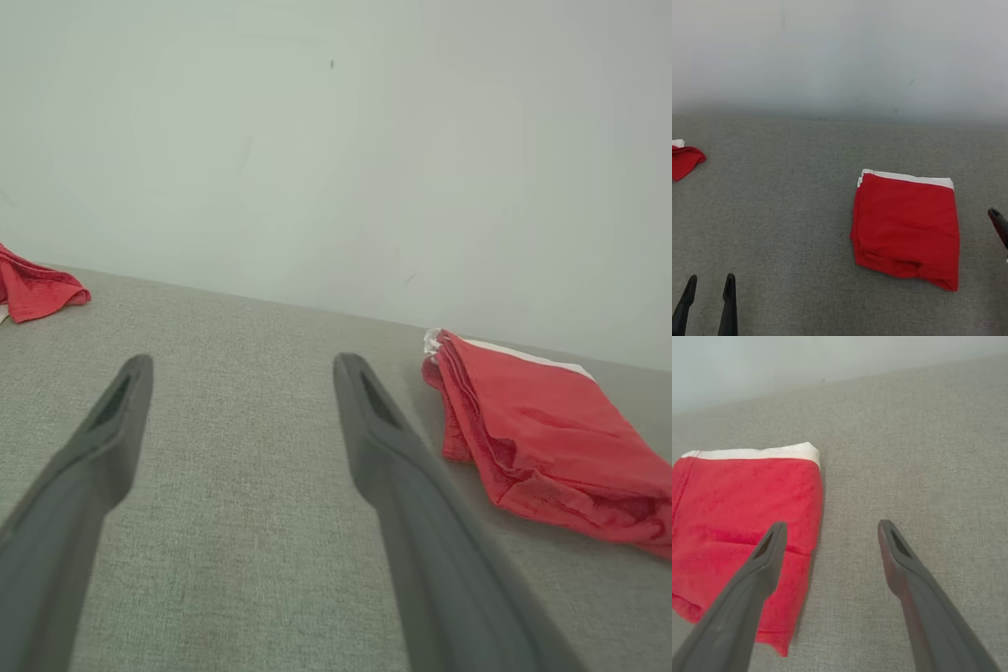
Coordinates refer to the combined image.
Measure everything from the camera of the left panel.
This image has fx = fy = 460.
closer one (pixel 523,171, the folded garment @ 562,430)	the folded garment @ 562,430
pixel 267,296 depth (from camera)	0.68 metres
pixel 370,135 camera range	0.61 metres
closest between pixel 278,522 and pixel 314,46	pixel 278,522
depth to pixel 483,117	0.63 metres
depth of pixel 428,142	0.62 metres
Euclidean pixel 314,46–the folded garment @ 562,430	0.50 metres
